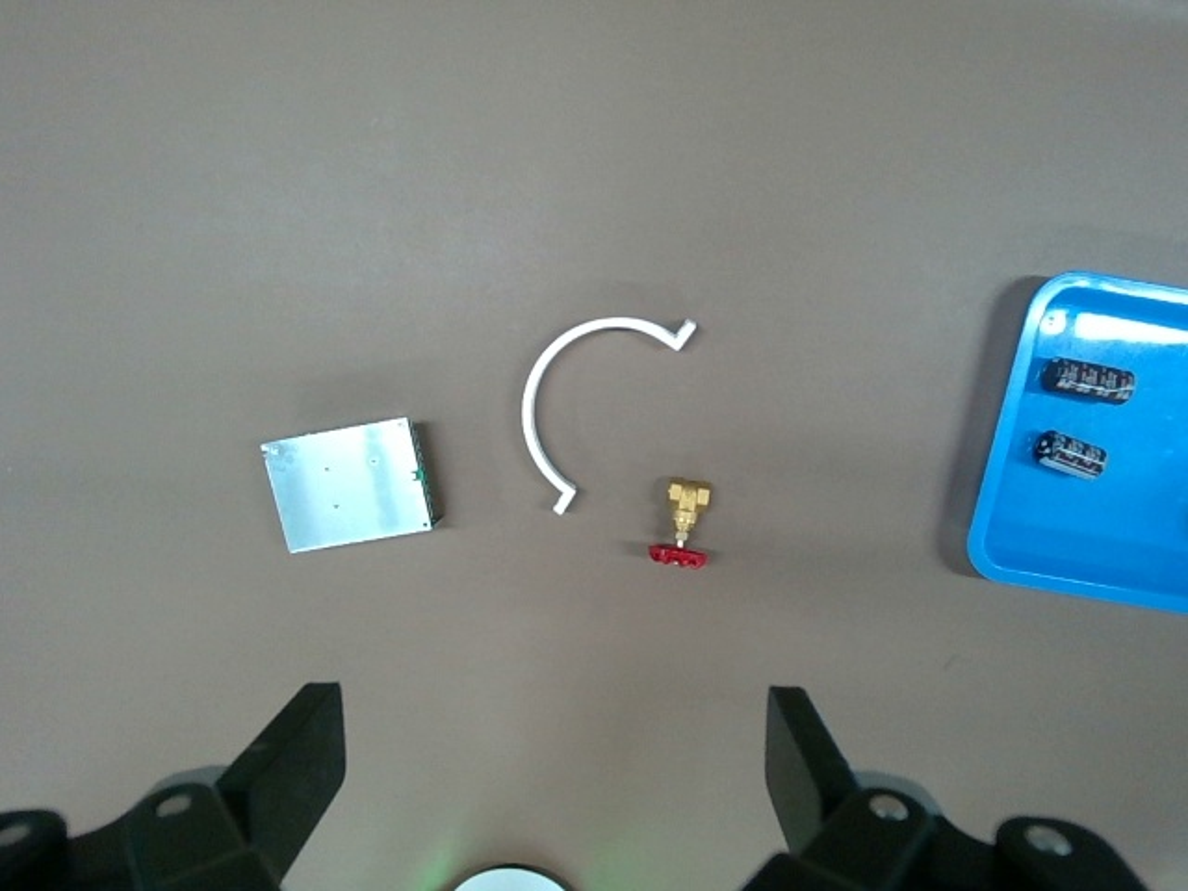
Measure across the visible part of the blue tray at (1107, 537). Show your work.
Physical span ~ 26.0 cm
Edges: (1074, 592), (1128, 281)
Apparent span = sqrt((1128 - 1074)**2 + (592 - 281)**2) = 316 px
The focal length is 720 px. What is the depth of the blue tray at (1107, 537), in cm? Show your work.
Distance = focal length * physical span / apparent span = 720 * 26.0 / 316 = 59.2 cm
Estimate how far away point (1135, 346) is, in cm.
60.5
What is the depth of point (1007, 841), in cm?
9.7
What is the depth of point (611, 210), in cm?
60.3
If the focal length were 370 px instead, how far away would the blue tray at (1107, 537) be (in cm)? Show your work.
Distance = focal length * physical span / apparent span = 370 * 26.0 / 316 = 30.4 cm
